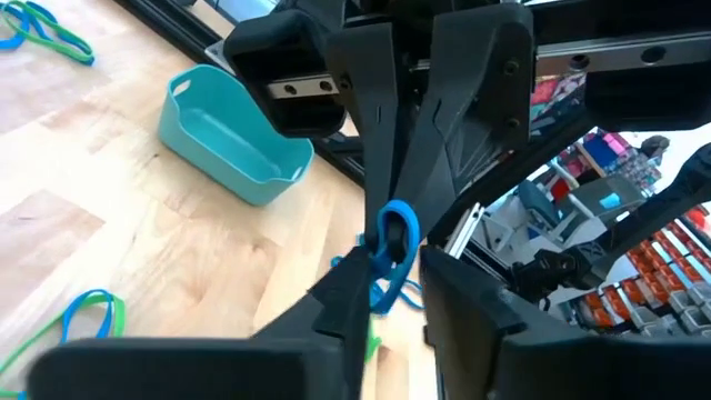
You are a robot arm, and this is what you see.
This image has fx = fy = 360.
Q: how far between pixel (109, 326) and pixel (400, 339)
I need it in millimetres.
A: Around 292 mm.
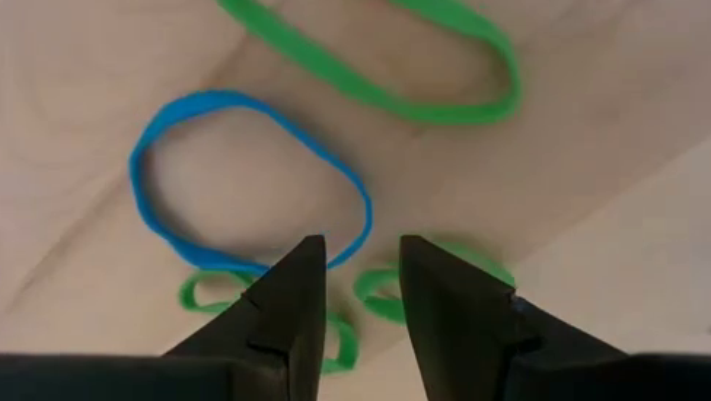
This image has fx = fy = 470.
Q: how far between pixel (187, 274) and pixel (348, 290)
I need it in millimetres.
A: Around 48 mm.
